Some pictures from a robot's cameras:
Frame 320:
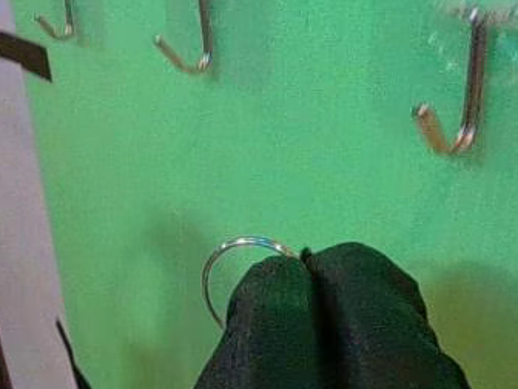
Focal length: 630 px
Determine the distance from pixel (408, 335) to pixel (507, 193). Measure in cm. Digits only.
4.9
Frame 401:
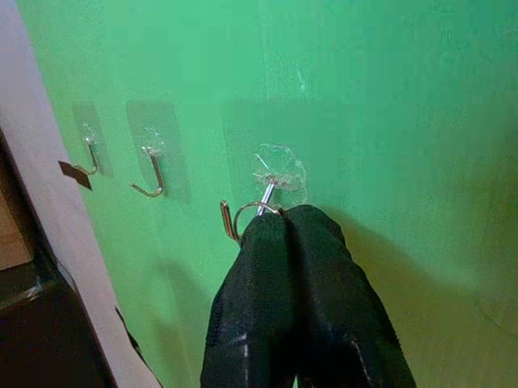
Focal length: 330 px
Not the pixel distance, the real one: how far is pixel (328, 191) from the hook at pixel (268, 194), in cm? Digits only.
2.6
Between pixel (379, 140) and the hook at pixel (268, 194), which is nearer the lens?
pixel (379, 140)
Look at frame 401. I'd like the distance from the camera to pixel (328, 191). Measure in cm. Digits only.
9.9
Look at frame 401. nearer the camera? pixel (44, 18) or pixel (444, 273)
pixel (444, 273)
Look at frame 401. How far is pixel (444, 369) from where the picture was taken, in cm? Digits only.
9.3
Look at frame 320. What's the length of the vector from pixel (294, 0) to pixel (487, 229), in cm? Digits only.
6.7
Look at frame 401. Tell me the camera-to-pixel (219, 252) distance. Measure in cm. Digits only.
16.1
